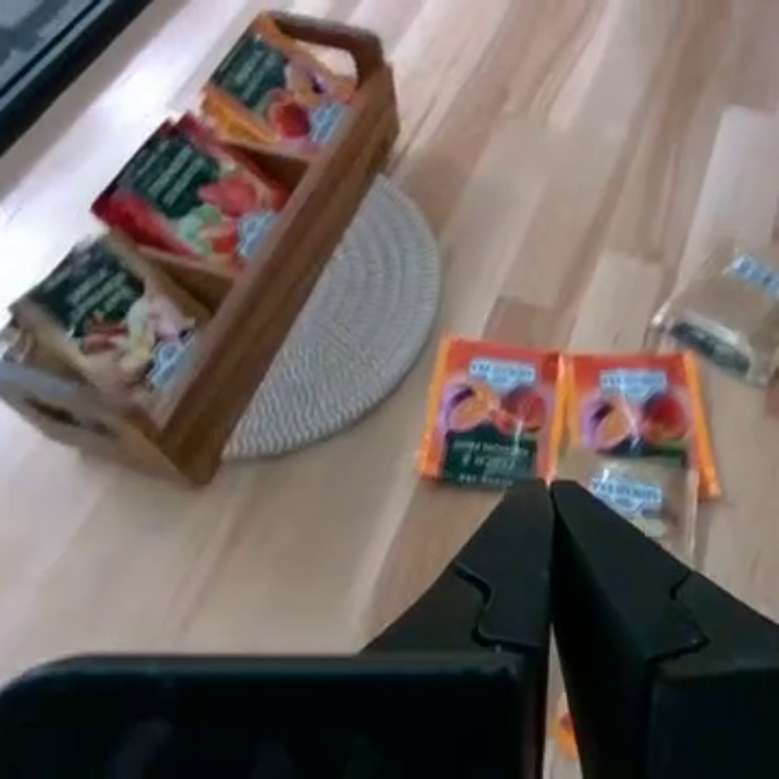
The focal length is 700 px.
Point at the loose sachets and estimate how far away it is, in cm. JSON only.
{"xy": [494, 412], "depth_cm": 33.4}
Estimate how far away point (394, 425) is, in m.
0.335
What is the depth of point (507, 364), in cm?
34.7
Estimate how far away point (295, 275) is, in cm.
34.4
